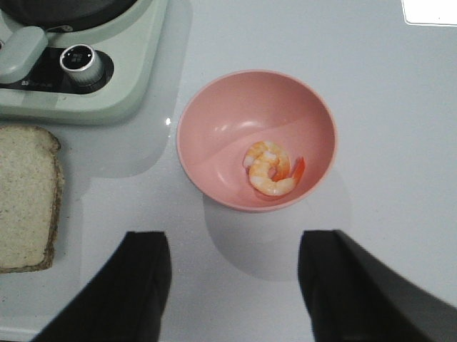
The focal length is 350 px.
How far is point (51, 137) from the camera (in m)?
0.333
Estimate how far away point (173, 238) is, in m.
0.326
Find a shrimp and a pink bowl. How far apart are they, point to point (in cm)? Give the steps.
Shrimp: pixel (271, 168), depth ≈ 33.3 cm
Pink bowl: pixel (213, 113), depth ≈ 33.9 cm
Gap in the image plane ≈ 7.6 cm
Depth gap = 33.9 - 33.3 = 0.6 cm
Total distance = √(gap in the image plane² + depth gap²) = √(7.6² + 0.6²) = 7.6 cm
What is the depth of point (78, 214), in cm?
34.1
